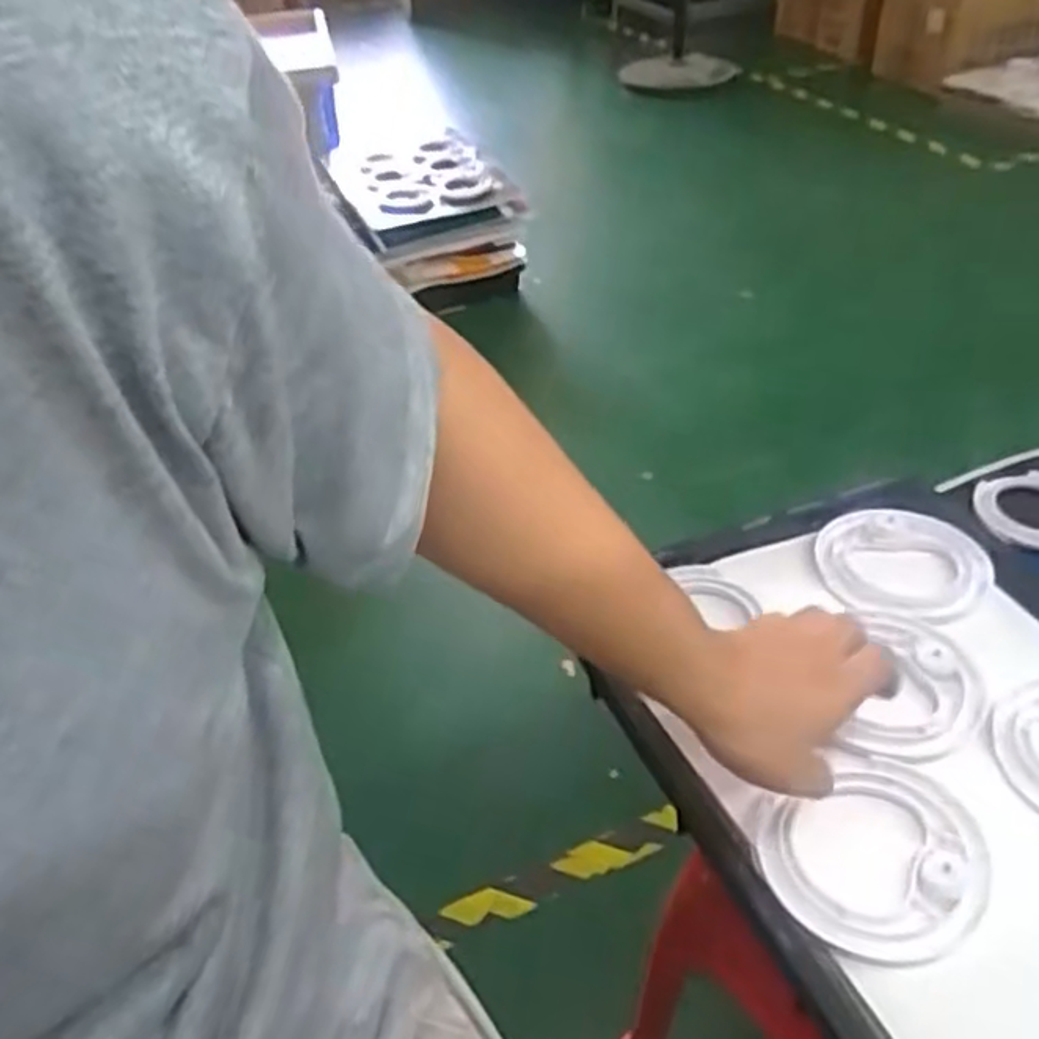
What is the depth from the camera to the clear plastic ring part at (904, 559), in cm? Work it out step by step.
Opposite edges: (813, 550), (994, 577)
True span across the line of sight ~ 14.8 cm
Apparent span = sqrt((994 - 813)**2 + (577 - 550)**2) = 183 px
Focal length ~ 960 px
Depth = focal length * true span / apparent span = 960 * 14.8 / 183 = 77.6 cm
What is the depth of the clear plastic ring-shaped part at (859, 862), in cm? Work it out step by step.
Opposite edges: (759, 862), (990, 862)
True span across the line of sight ~ 14.2 cm
Apparent span = 990 - 759 = 231 px
Depth = focal length * true span / apparent span = 960 * 14.2 / 231 = 59.0 cm
